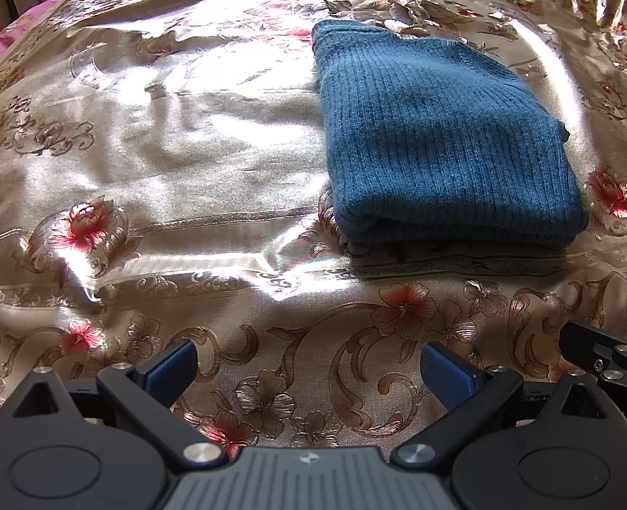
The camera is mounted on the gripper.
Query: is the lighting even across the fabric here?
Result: no, there are bright glare patches
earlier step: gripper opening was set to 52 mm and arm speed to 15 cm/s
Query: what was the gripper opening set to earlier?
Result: 52 mm
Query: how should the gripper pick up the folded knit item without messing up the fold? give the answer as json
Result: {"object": "folded knit item", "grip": "pinch all the layers together at the folded edge", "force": "gentle", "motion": "lift slowly and keep it level"}
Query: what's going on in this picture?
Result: a robot gripper is in front of a folded blue ribbed knit garment lying on a shiny floral bedspread.
Query: For this image, determine the depth of pixel [517, 325]. (Unit: cm) Reply in plain English.
Result: Pixel [517, 325] has a depth from the camera of 15.9 centimetres.
Query: Of pixel [509, 156] and pixel [366, 338], is the latter farther from the camera? Answer yes or no.
Result: no
Query: closest to cam between the floral satin bedspread seen at [189, 193] and the blue ribbed knit sweater seen at [438, 140]? Reply in plain English.
Result: In the comparison between the floral satin bedspread seen at [189, 193] and the blue ribbed knit sweater seen at [438, 140], the closer to the camera is the blue ribbed knit sweater.
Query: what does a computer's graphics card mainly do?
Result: renders images for the display
Query: Report the depth value at pixel [326, 194]. (Unit: cm) Reply in plain English.
Result: Pixel [326, 194] lies at roughly 22.9 centimetres from the camera.
